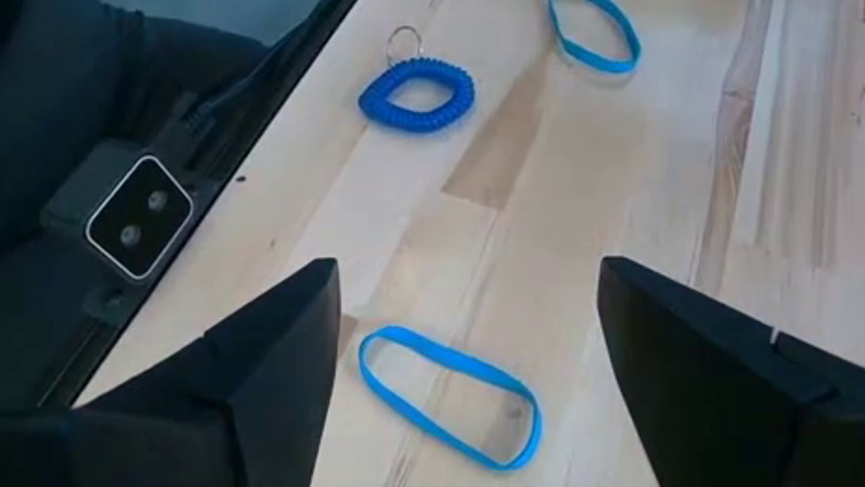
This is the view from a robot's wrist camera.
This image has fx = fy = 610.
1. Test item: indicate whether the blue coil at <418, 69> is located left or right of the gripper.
left
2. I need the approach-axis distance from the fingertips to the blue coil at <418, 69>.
about 22.4 cm
